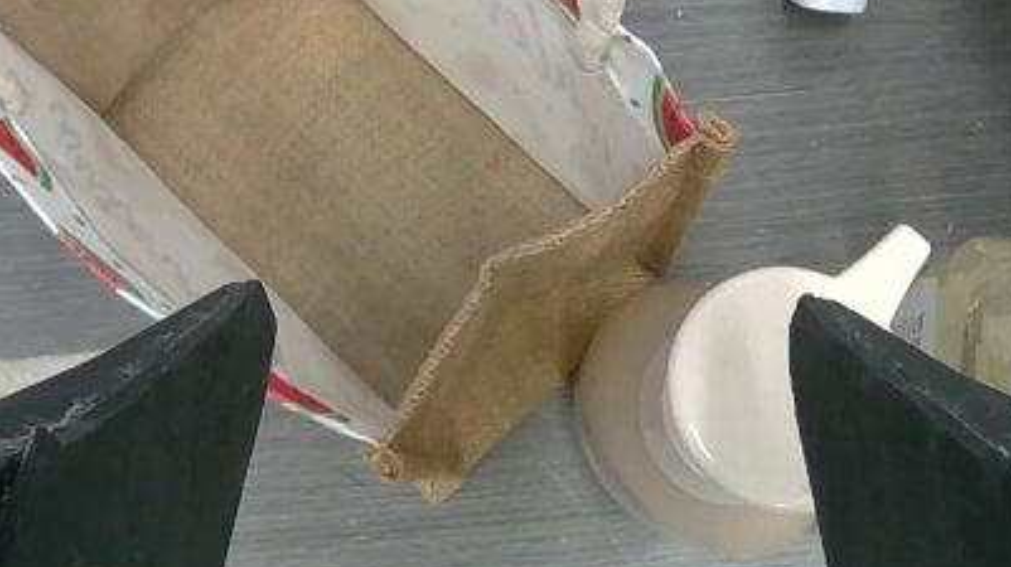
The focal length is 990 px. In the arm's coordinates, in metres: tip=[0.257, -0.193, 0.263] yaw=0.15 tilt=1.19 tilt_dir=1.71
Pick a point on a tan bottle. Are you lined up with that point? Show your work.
Tan bottle: at (684, 399)
Going straight down, the gripper lands at: (517, 442)
Error right in the picture ≈ 0.031 m
Error up in the picture ≈ -0.007 m (as if seen from straight overhead; perspective puts the point's pixel above the landing spot)
Picture right, in the arm's axes = (cos(yaw), sin(yaw)) = (cos(0.15), sin(0.15)) = (0.989, 0.149)
Picture up, in the arm's axes = (-sin(yaw), cos(yaw)) = (-0.149, 0.989)
Move = error right × picture right + error up × picture up = 0.031 × (0.989, 0.149) + (-0.007) × (-0.149, 0.989) = (0.032, -0.002) m
Goal = tip + move = (0.257, -0.193) + (0.032, -0.002) = (0.289, -0.195) m
Length of the move = √(0.032² + (-0.002)²) = 0.032 m
Lined up (within 0.02 m)? 0.032 ≥ 0.02, so no
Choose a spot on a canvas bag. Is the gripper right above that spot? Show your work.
Canvas bag: at (248, 23)
Going straight down, the gripper lands at: (517, 442)
Error right in the picture ≈ -0.120 m
Error up in the picture ≈ 0.175 m
Picture right, in the arm's axes = (cos(yaw), sin(yaw)) = (cos(0.15), sin(0.15)) = (0.989, 0.149)
Picture up, in the arm's axes = (-sin(yaw), cos(yaw)) = (-0.149, 0.989)
Move = error right × picture right + error up × picture up = -0.120 × (0.989, 0.149) + 0.175 × (-0.149, 0.989) = (-0.145, 0.155) m
Goal = tip + move = (0.257, -0.193) + (-0.145, 0.155) = (0.112, -0.038) m
Length of the move = √((-0.145)² + 0.155²) = 0.212 m
Lined up (within 0.02 m)? 0.212 ≥ 0.02, so no
